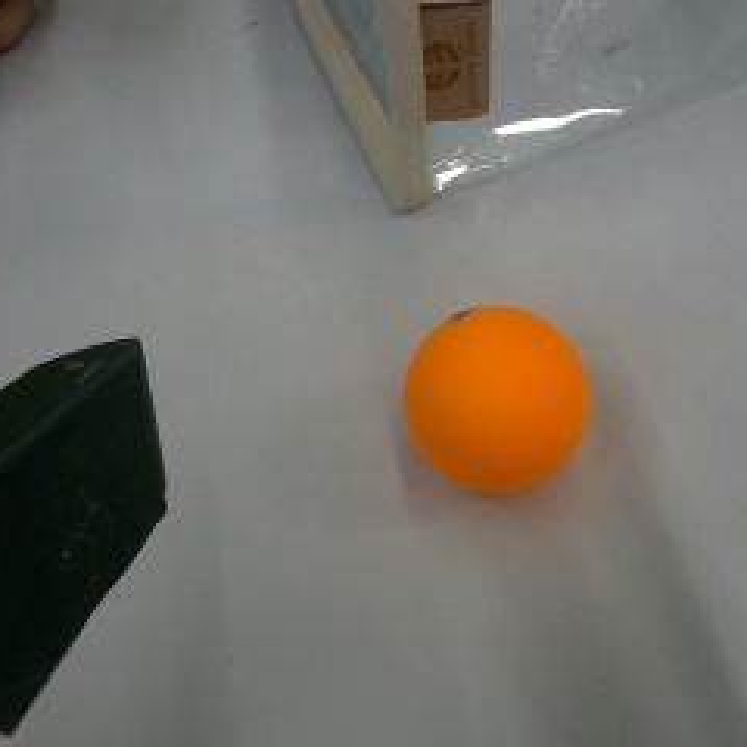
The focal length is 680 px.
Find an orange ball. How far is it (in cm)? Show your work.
Location: (496, 390)
Edges: (432, 462), (560, 334)
Span in the image = √((560 - 432)² + (462 - 334)²) = 181 px
True span ≈ 3.8 cm
Distance = focal length · true span / span in the image = 680 · 3.8 / 181 = 14.3 cm
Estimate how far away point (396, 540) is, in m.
0.16
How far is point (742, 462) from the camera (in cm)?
15.5
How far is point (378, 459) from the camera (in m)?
0.17
